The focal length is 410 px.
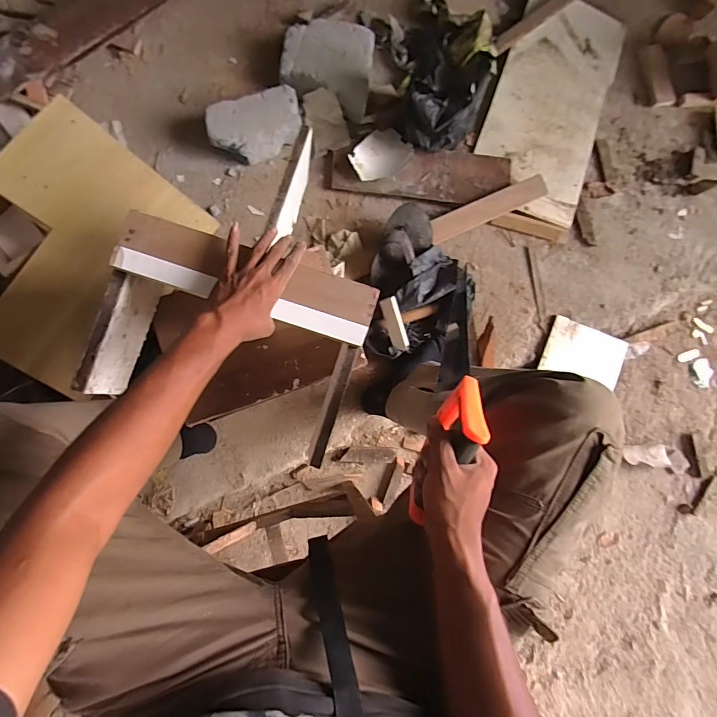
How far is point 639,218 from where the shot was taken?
1099 millimetres

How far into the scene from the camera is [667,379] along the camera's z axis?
1097 mm

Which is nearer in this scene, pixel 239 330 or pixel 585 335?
pixel 239 330

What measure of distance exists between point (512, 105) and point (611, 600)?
1.19m

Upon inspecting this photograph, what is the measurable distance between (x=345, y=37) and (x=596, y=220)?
721mm

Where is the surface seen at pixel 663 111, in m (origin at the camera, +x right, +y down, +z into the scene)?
(0.735, -0.604, 1.131)

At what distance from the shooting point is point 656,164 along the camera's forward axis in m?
1.12

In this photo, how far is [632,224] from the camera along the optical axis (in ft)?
3.60

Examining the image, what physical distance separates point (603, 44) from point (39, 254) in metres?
1.39

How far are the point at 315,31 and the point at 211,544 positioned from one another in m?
1.10

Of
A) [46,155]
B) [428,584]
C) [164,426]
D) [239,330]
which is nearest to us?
[164,426]

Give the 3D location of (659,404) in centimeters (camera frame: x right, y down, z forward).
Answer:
(71.7, 11.5, 109.7)

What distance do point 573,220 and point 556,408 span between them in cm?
75.4

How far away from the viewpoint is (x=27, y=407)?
18.74 inches

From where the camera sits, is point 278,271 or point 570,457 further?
point 278,271

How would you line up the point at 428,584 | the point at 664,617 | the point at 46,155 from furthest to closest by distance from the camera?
the point at 664,617 → the point at 46,155 → the point at 428,584

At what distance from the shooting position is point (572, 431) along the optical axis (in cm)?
45.7

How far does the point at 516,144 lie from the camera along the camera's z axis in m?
1.05

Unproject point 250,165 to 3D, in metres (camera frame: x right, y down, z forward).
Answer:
(-0.255, -0.440, 0.940)

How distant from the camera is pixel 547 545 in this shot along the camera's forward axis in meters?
0.42

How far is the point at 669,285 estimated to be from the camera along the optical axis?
3.620ft

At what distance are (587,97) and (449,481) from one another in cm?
113.7

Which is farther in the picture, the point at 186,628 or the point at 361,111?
the point at 361,111
